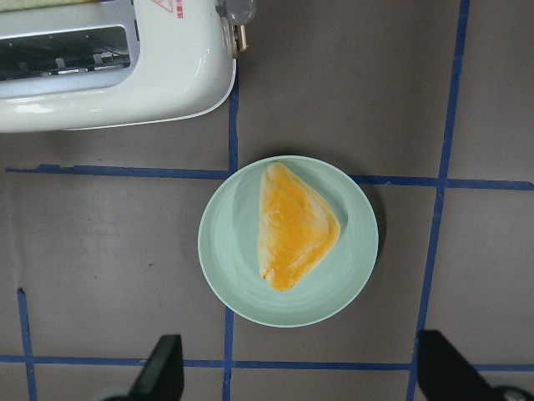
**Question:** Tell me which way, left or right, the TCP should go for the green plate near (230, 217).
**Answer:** Going by the photo, left.

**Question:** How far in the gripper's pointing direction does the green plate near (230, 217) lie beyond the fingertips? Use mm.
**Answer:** It's 277 mm.

